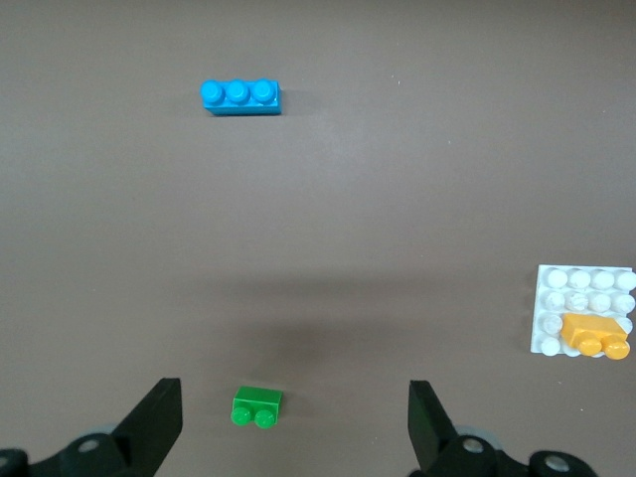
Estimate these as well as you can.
Let me know the depth of the green brick seen at 256,405. Roughly is fine. 52 centimetres
Is pixel 142,402 or the block seen at 595,335 the nearer one? Pixel 142,402
Estimate how far from the lens pixel 416,109 is. Roughly is fine. 51 centimetres
What distance separates the green brick seen at 256,405 from the block seen at 595,335? Roughly is fine. 45 centimetres
Quick one: depth of pixel 66,60? Roughly is fine. 51 centimetres
distance from camera to pixel 438,223? Roughly is fine. 53 centimetres
Where along the depth axis is pixel 609,109, counting from the camera? Roughly is fine. 51 centimetres
